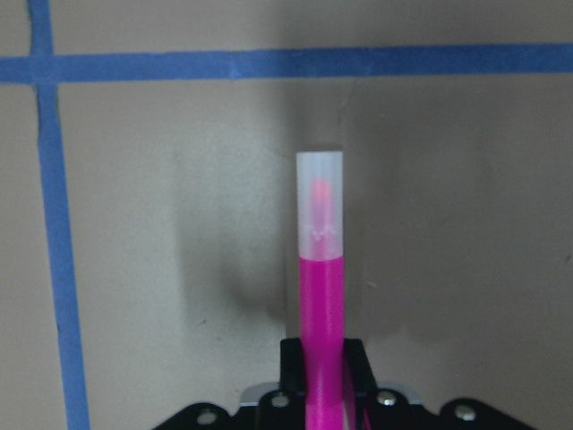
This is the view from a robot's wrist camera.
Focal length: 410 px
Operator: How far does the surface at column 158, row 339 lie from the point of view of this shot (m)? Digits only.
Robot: 0.176
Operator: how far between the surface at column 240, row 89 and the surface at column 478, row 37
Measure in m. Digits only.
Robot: 0.089
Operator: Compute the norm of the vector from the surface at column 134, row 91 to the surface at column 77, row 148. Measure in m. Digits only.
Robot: 0.033
